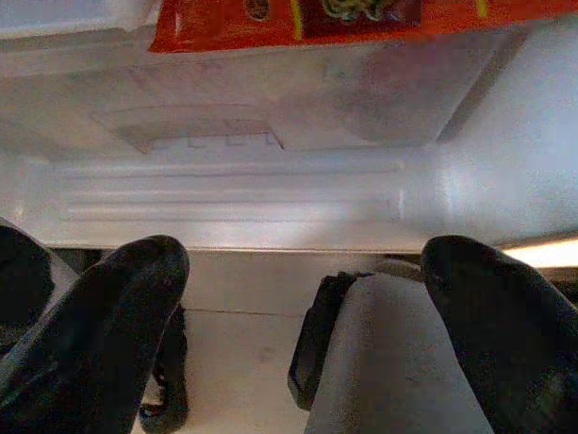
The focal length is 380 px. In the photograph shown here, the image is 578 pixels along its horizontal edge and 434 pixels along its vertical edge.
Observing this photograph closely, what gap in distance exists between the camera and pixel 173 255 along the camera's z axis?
0.09 metres

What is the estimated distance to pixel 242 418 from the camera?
538mm

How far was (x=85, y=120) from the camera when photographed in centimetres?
40.0

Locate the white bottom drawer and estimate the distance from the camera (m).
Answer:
[247,177], 0.476 m

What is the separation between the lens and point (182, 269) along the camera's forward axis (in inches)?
3.91

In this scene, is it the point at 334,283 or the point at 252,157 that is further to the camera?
the point at 252,157

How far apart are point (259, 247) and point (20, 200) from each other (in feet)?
1.15

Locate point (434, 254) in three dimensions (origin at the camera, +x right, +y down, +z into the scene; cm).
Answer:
(3.6, 0.9, 9.6)

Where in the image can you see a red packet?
(314, 13)

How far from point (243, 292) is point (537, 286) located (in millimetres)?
518

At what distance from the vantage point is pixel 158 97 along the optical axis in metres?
0.35

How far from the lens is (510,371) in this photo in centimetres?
6.8

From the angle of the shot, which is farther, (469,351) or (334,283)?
(334,283)

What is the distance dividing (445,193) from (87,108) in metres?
0.38

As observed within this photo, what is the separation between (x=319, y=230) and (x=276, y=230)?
5.2cm

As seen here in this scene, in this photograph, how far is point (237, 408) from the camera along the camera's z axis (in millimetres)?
542

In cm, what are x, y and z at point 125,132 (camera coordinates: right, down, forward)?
(-18.6, -9.6, 43.2)

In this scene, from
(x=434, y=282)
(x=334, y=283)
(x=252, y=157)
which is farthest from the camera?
(x=252, y=157)

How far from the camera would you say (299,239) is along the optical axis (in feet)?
1.51
